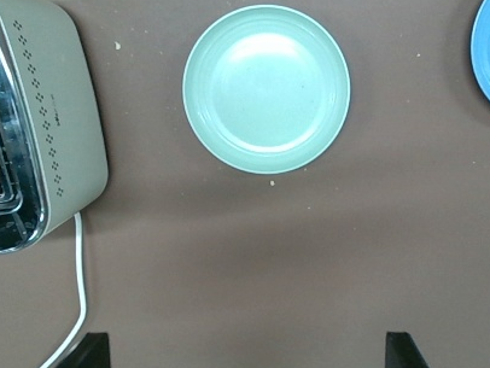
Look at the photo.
**Question:** To point my fingers straight at the toaster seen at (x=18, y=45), up or down in my image?
**Answer:** up

**Question:** Camera view: the toaster left or right of the gripper?
**Answer:** left

**Question:** Compute the depth of the toaster in camera coordinates.
**Answer:** 414 millimetres

